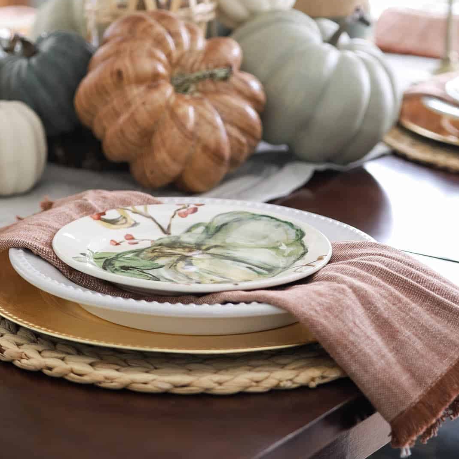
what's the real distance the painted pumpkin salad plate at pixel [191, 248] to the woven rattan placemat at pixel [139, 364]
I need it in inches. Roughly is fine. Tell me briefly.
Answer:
They're about 6 inches apart.
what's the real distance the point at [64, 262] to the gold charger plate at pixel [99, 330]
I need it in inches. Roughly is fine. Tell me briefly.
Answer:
They're about 3 inches apart.
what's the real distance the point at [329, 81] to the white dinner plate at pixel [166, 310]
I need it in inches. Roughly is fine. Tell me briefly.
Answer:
They're about 26 inches apart.
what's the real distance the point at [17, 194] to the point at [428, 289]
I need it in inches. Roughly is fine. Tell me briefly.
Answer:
They're about 24 inches apart.
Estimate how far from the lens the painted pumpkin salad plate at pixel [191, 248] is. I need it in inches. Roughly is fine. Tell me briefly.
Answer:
Approximately 49 inches.
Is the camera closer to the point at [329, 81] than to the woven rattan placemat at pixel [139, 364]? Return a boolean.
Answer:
False
